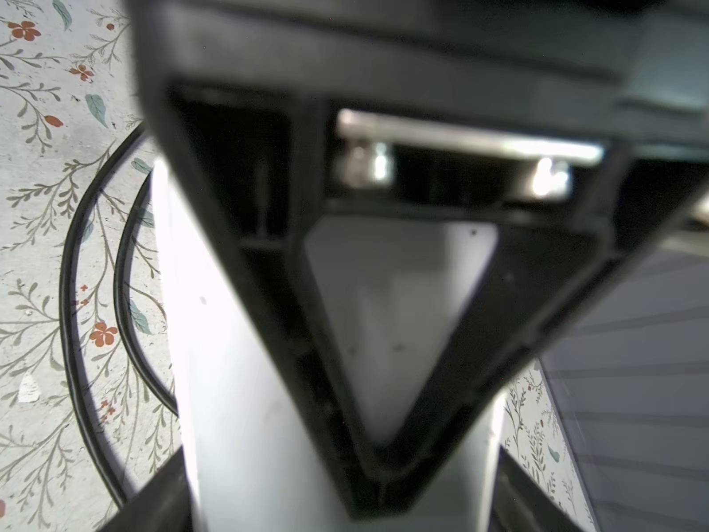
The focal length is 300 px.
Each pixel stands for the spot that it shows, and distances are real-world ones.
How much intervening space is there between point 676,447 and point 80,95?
73.7 cm

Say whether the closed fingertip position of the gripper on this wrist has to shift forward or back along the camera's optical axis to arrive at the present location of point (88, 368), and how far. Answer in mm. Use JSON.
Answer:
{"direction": "forward", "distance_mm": 98}

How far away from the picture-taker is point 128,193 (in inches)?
9.36

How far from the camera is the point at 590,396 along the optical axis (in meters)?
0.462

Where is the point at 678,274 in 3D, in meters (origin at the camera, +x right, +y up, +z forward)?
(0.397, -0.009, 0.382)

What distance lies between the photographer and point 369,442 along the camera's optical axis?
0.064 meters

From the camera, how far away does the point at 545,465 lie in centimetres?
40.9

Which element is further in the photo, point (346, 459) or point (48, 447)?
point (48, 447)

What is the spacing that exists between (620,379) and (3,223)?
67.5 cm

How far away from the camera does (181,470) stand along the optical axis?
2.60 inches

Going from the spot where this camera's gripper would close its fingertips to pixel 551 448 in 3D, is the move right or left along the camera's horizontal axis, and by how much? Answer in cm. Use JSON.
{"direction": "right", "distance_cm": 27.5}

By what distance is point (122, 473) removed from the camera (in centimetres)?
18.8

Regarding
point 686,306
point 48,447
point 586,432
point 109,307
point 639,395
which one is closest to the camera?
point 48,447

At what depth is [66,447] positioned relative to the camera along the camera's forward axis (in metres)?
0.178

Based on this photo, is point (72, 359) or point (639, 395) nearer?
point (72, 359)

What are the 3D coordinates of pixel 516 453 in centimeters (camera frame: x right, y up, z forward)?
(20.2, -21.9, 38.6)

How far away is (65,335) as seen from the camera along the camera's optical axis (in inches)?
7.41

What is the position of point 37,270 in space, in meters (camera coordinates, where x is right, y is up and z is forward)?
(-0.215, -0.003, 0.194)

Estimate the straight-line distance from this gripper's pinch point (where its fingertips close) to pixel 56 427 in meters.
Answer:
0.201

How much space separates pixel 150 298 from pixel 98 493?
0.117 meters

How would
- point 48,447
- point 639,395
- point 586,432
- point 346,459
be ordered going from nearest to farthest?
point 346,459
point 48,447
point 639,395
point 586,432

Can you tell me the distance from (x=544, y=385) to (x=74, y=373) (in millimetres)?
563

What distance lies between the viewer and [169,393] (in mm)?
213

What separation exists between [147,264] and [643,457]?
626mm

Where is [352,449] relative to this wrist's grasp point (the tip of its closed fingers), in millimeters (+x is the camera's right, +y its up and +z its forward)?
(4, 14, -36)

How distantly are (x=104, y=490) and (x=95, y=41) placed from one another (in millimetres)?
343

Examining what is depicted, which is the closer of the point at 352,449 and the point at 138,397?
the point at 352,449
